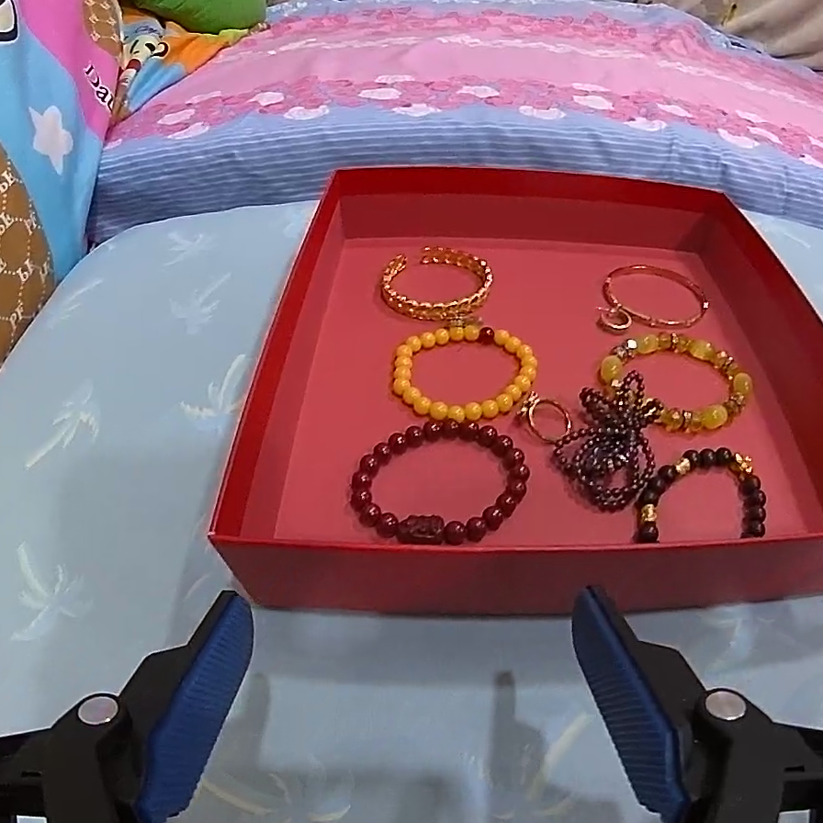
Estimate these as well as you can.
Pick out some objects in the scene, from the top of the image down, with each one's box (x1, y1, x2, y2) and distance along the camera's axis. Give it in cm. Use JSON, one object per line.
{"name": "gold bracelet", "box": [379, 246, 493, 322], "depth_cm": 27.8}
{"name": "thin rose gold bangle", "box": [598, 265, 710, 333], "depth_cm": 27.8}
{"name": "yellow bead bracelet", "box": [391, 323, 538, 423], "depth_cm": 24.3}
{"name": "gold bracelet", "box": [598, 333, 753, 434], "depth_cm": 24.4}
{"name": "dark red bead bracelet", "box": [350, 420, 530, 545], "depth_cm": 19.6}
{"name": "black bead bracelet", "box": [636, 448, 767, 544], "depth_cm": 19.8}

